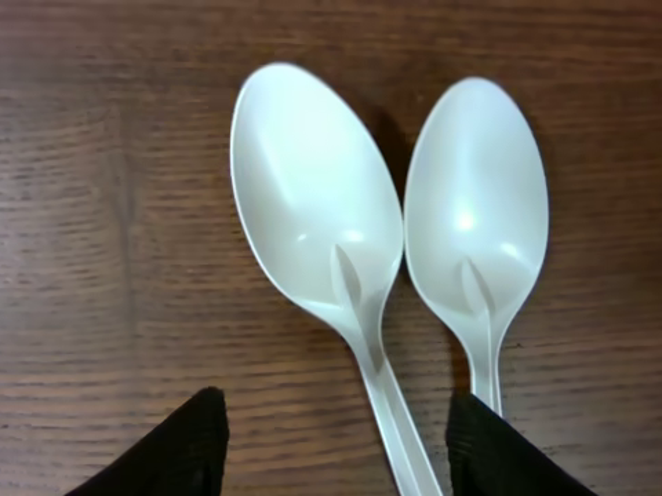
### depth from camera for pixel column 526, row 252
~0.113 m

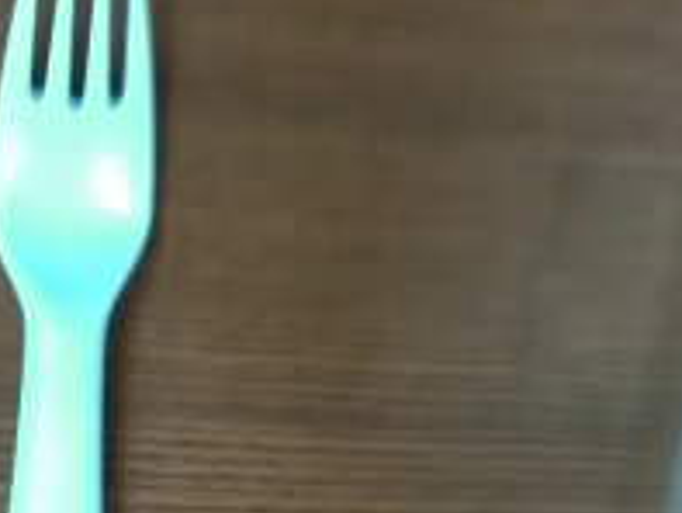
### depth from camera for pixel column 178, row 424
~0.185 m

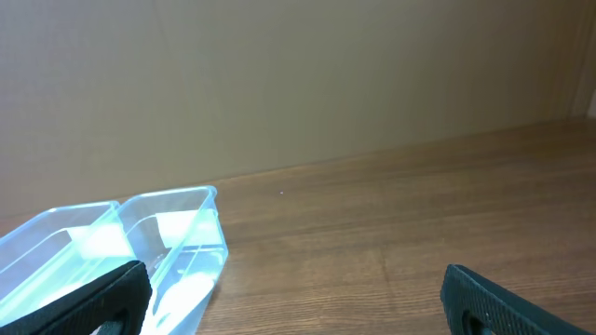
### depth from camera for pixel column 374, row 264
~0.347 m

